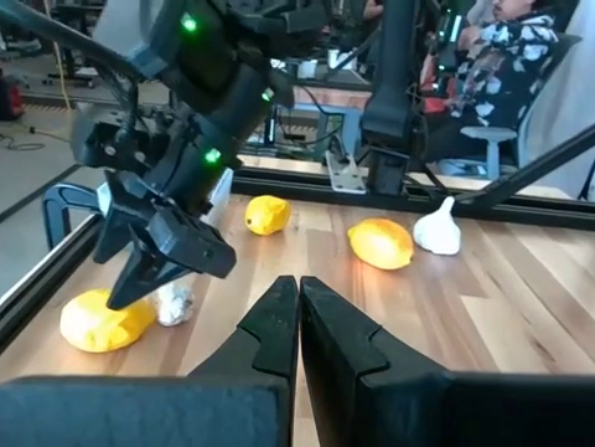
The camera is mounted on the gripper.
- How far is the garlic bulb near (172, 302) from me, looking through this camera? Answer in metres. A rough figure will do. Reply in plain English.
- Looking through the camera, the garlic bulb near (172, 302) is about 0.33 meters away.
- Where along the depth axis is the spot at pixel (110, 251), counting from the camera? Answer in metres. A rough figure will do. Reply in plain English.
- From where the picture was taken, the spot at pixel (110, 251) is about 0.34 meters away.
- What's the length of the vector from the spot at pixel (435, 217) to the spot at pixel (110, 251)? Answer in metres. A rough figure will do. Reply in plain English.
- The distance from the spot at pixel (435, 217) to the spot at pixel (110, 251) is 0.38 meters.
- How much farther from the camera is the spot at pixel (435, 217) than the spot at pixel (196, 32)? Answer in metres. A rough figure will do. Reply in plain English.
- Seen from the camera, the spot at pixel (435, 217) lies further off than the spot at pixel (196, 32) by about 0.29 meters.
